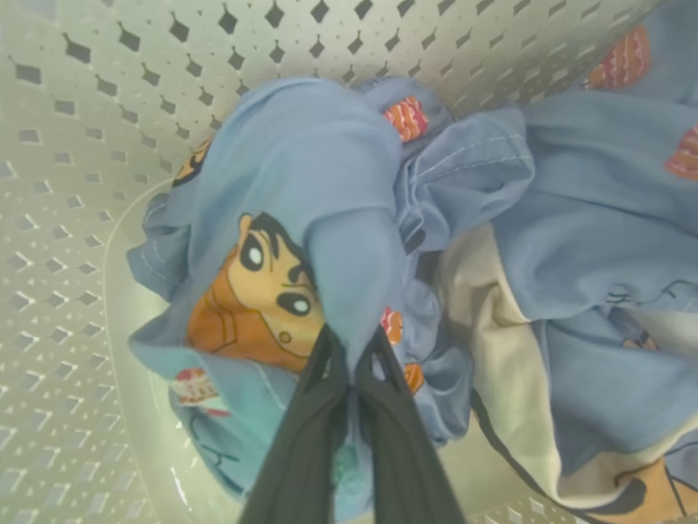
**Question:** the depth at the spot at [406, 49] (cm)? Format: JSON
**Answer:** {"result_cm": 11.6}

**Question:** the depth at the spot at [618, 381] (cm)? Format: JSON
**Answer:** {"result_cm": 12.2}

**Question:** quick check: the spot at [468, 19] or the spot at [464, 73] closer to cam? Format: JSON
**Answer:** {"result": "spot at [468, 19]"}

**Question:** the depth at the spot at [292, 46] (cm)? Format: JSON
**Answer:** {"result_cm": 10.5}

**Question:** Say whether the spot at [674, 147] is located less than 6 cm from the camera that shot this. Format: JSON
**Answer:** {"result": false}

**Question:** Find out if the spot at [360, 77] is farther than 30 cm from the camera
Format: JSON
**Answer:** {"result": false}

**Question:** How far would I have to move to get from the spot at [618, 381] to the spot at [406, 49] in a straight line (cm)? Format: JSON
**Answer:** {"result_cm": 12.2}

